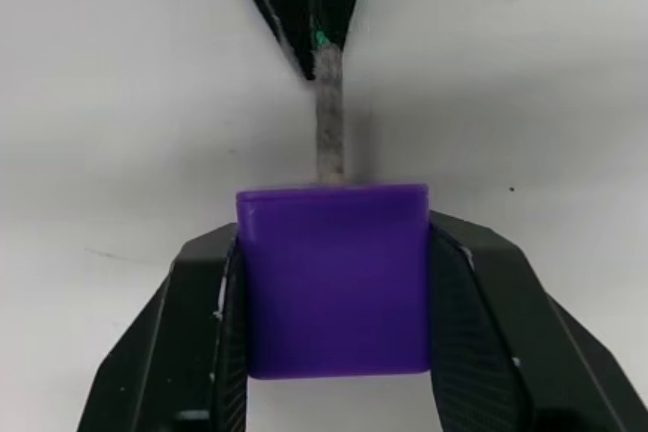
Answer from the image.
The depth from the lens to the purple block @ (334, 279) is 8.5 centimetres.
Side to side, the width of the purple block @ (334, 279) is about 2.6 centimetres.
